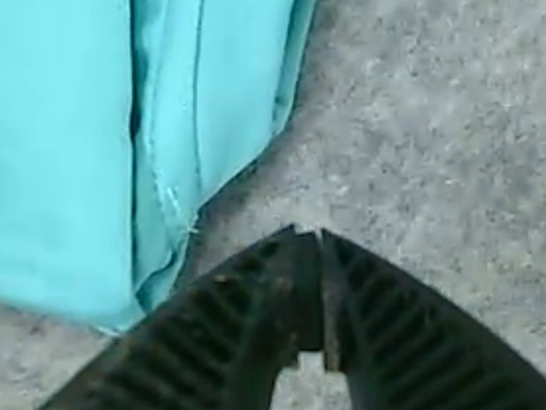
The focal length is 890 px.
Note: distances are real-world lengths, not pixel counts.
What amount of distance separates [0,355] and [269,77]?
0.085 metres

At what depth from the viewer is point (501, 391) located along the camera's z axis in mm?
98

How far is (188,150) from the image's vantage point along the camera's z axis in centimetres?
19.3

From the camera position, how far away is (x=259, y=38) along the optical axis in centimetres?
18.8

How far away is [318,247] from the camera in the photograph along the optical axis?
0.133 m

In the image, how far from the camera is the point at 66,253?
7.77 inches

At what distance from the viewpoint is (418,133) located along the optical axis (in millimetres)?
206

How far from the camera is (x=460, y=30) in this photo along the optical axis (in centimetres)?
20.1

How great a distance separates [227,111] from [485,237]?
0.070 meters

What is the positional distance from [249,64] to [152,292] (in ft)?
0.179

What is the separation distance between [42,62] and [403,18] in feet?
0.257

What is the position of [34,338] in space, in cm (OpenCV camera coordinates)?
(-5.2, 2.9, 20.8)

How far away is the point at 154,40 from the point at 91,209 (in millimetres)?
38

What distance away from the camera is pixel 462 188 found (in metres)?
0.210

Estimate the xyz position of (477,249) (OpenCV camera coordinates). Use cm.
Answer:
(4.9, 1.1, 21.3)

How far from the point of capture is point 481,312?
21.7 cm

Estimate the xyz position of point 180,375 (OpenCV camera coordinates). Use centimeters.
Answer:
(-1.0, 1.9, 10.3)
